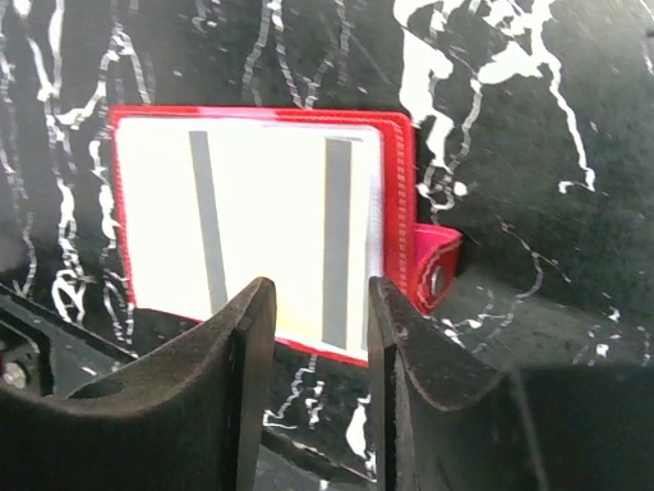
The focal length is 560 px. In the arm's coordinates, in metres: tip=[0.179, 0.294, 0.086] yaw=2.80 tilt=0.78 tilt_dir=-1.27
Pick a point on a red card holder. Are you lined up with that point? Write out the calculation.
Red card holder: pixel (419, 244)
Where the gripper would land if it went straight down: (409, 233)
Error right in the image ≈ 0.003 m
Error up in the image ≈ -0.004 m
Image right, in the arm's axes = (cos(yaw), sin(yaw)) = (cos(2.80), sin(2.80)) = (-0.942, 0.335)
Image up, in the arm's axes = (-sin(yaw), cos(yaw)) = (-0.335, -0.942)
Move = error right · image right + error up · image up = 0.003 · (-0.942, 0.335) + (-0.004) · (-0.335, -0.942) = (-0.001, 0.005) m
Target = tip + move = (0.179, 0.294) + (-0.001, 0.005) = (0.178, 0.299) m
Distance to move = √((-0.001)² + 0.005²) = 0.005 m
Lined up (within 0.02 m)? 0.005 < 0.02, so yes
